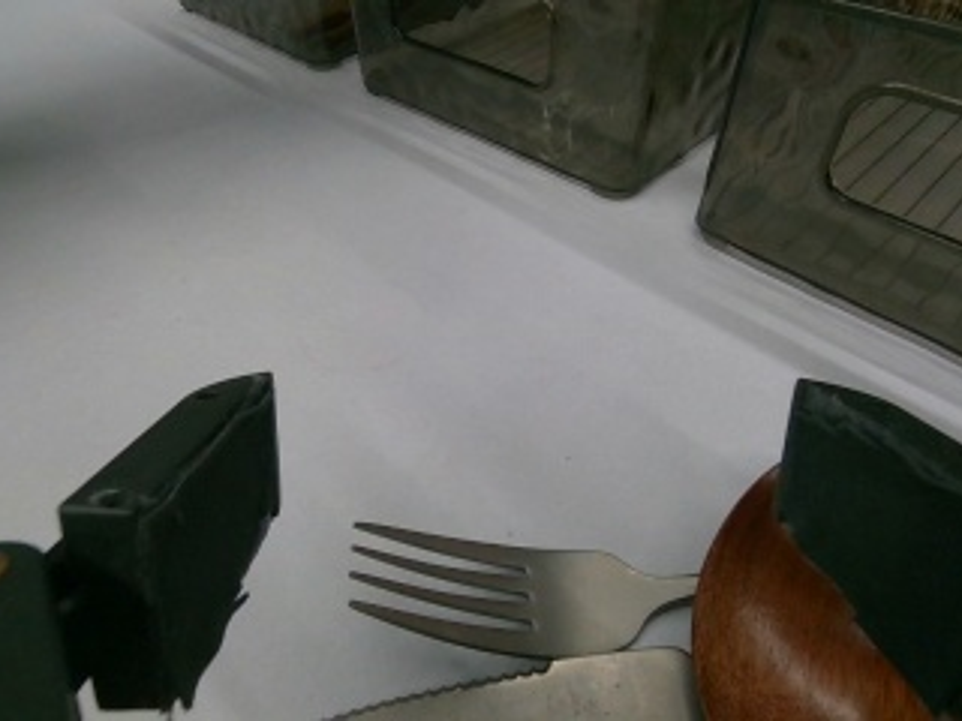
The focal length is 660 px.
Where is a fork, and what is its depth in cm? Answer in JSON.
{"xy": [575, 602], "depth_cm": 13.6}
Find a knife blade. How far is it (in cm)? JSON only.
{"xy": [632, 683], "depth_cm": 12.4}
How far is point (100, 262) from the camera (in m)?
0.229
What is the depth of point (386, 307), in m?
0.204
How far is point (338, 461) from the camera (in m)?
0.166
